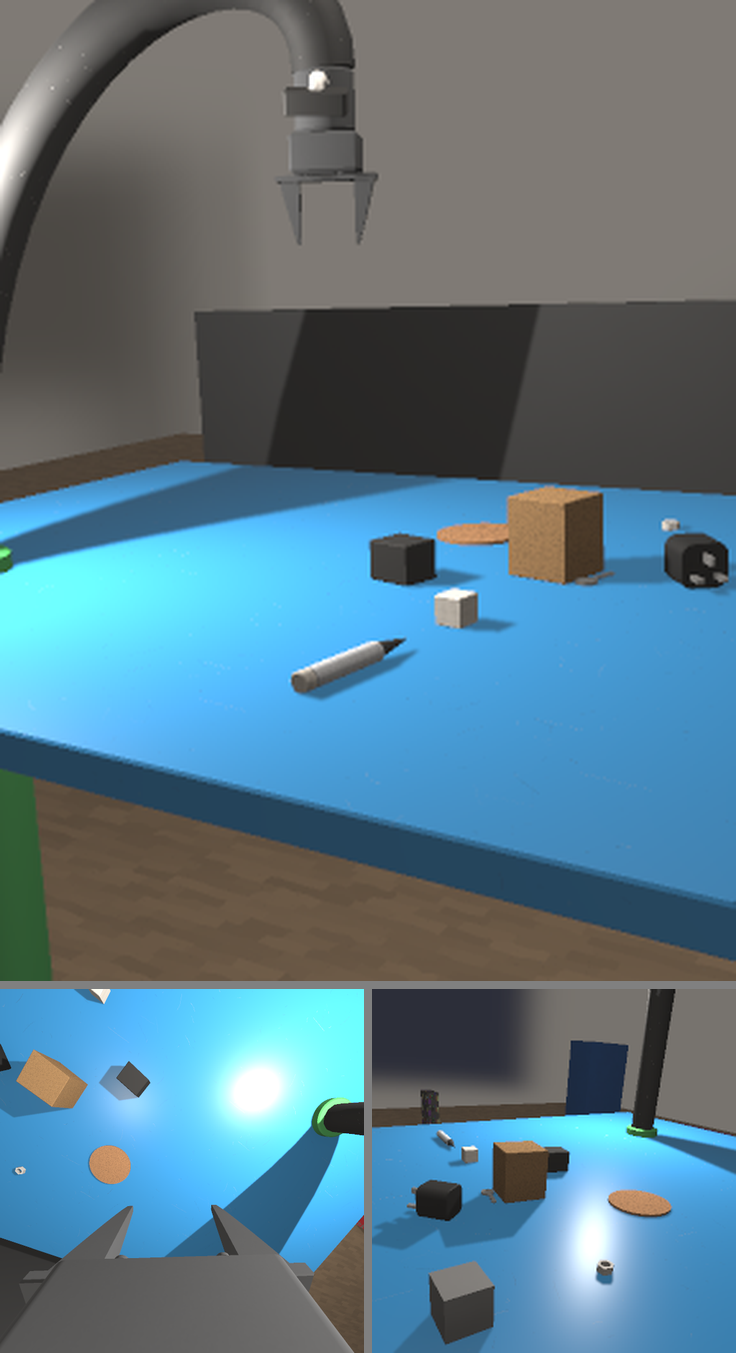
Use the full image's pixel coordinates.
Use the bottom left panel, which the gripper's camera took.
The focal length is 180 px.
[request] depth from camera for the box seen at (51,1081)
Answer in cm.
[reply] 32 centimetres
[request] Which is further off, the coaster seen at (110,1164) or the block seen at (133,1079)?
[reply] the coaster
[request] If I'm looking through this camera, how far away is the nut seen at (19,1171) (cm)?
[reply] 43 centimetres
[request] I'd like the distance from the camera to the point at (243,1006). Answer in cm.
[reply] 37 centimetres
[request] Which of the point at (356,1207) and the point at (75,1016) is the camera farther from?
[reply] the point at (356,1207)
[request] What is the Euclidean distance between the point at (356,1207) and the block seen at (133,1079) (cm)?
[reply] 68 centimetres
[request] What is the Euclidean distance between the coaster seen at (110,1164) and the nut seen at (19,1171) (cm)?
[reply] 21 centimetres
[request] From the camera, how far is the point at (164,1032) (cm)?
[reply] 37 centimetres
